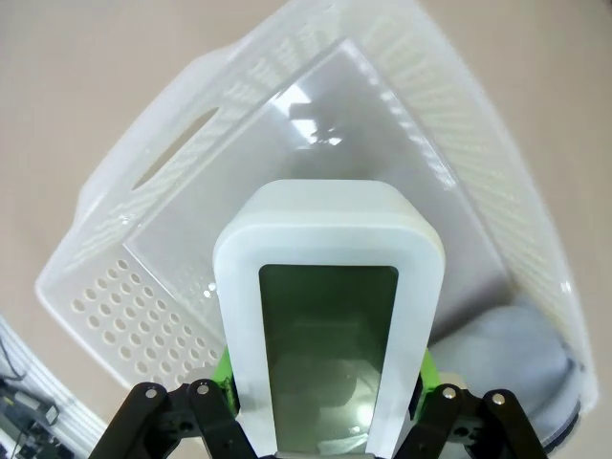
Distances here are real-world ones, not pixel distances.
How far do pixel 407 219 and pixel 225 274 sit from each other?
0.050 metres

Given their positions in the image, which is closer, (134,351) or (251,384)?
(251,384)

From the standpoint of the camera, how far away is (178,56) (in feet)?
0.561

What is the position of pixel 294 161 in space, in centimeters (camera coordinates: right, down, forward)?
(-0.7, -4.2, 18.9)

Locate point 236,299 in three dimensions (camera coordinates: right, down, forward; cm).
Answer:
(-1.9, 1.8, 9.3)

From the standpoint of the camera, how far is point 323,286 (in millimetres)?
92

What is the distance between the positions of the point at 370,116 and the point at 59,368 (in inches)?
13.93

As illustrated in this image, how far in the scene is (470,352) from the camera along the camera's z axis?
0.609 feet

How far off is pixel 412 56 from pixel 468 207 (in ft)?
0.307

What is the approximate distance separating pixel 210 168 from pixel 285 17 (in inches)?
4.29

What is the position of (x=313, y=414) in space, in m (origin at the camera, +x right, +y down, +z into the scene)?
(0.002, 0.063, 0.112)

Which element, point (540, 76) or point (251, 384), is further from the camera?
point (540, 76)

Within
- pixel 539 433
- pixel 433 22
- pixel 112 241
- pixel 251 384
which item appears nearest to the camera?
pixel 251 384

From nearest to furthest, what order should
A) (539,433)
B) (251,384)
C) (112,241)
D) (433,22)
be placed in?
(251,384) < (539,433) < (433,22) < (112,241)

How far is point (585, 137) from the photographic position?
0.172 metres

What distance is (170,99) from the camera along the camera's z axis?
110mm

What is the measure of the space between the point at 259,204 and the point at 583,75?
0.756ft

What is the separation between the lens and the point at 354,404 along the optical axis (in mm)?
110

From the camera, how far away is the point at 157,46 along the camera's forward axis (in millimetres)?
169

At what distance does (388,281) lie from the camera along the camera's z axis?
89mm

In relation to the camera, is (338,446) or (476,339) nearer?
(338,446)

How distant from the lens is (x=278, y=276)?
3.57 inches

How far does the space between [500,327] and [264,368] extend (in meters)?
0.155
